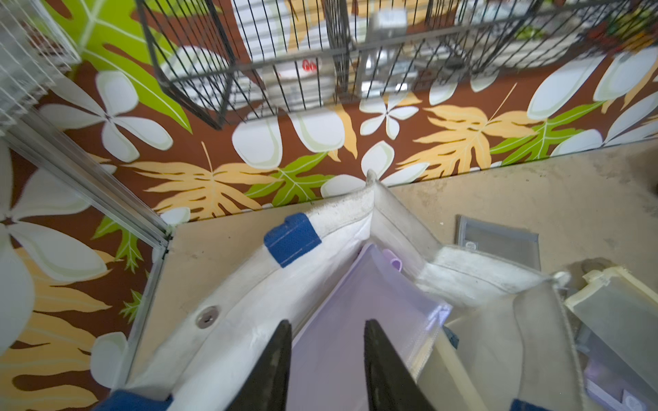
jaw tip to the round metal snap distance: 10.4 cm
